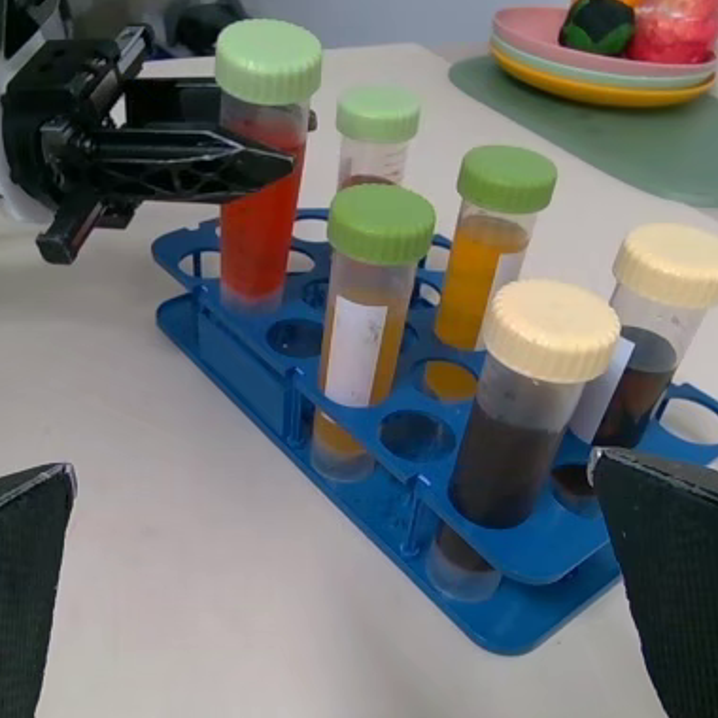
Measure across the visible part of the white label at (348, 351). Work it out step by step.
True size ≈ 1.7 cm
Endpoints: (331, 349), (379, 357)
Size in the image = √((379 − 331)² + (357 − 349)²) = 49 px
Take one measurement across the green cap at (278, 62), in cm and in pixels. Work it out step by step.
True size ≈ 3.7 cm
Endpoints: (216, 62), (322, 62)
Size in the image = 322 − 216 = 106 px
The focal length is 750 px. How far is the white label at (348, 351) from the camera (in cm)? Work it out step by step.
Distance from the camera = focal length × true size / size in the image = 750 × 1.7 / 49 = 26.0 cm
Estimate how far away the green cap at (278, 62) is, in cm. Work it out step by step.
Distance from the camera = focal length × true size / size in the image = 750 × 3.7 / 106 = 26.2 cm
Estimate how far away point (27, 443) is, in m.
0.32
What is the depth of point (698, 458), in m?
0.28
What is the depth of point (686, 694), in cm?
7.9
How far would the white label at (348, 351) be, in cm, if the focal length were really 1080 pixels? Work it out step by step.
Distance from the camera = focal length × true size / size in the image = 1080 × 1.7 / 49 = 37.5 cm
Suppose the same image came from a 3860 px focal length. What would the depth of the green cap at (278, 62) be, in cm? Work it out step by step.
Distance from the camera = focal length × true size / size in the image = 3860 × 3.7 / 106 = 134.7 cm
